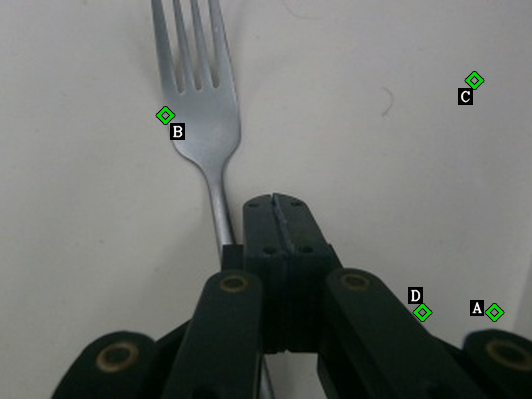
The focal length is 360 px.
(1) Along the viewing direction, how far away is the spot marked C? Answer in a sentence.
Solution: The spot marked C sits about 13.9 cm away.
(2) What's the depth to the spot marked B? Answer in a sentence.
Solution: It's 12.0 cm away.
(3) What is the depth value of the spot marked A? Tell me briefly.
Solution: Looks like 12.1 cm.
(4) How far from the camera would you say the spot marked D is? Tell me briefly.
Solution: 11.8 cm, roughly.
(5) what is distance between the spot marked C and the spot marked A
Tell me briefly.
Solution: About 8.3 cm apart.
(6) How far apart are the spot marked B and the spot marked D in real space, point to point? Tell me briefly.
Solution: Best guess: 10.6 cm.
